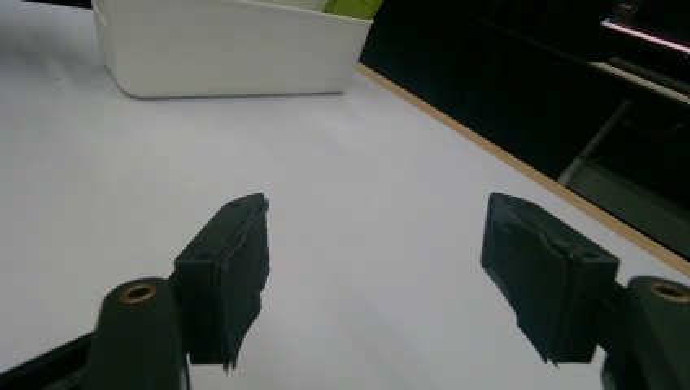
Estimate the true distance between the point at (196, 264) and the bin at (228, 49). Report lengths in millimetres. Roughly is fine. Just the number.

314

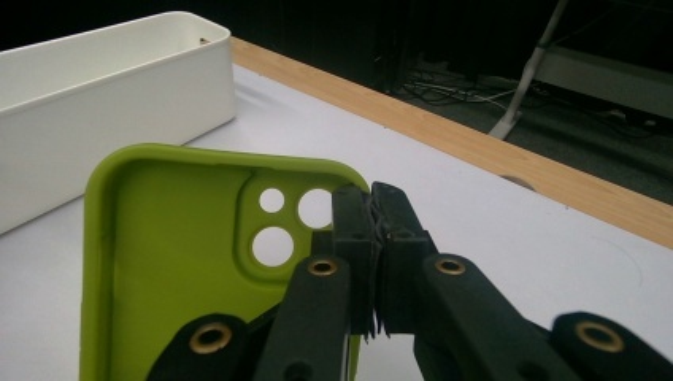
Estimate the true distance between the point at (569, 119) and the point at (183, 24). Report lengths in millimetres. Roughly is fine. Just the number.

1885

